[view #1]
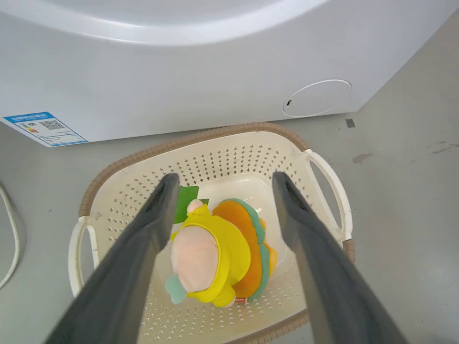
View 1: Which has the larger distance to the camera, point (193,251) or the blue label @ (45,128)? The blue label @ (45,128)
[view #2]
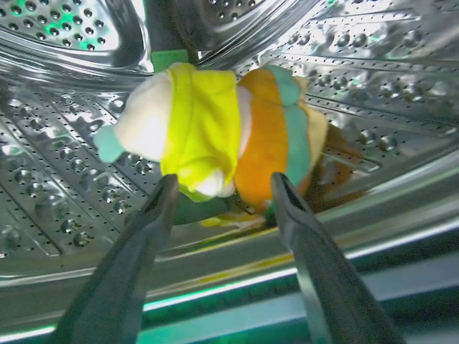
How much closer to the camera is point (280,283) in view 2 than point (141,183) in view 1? 10.0 inches
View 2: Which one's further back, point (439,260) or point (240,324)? Point (240,324)
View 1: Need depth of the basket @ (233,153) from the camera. Around 14.3 inches
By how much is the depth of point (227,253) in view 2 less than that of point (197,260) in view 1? 5.7 inches
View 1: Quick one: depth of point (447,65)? Around 21.3 inches
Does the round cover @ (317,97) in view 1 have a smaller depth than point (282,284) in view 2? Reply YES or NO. NO
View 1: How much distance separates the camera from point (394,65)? Around 13.1 inches
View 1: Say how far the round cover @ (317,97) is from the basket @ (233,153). Around 6.9 inches
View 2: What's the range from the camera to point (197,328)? Around 4.2 inches
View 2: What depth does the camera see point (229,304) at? Around 4.2 inches
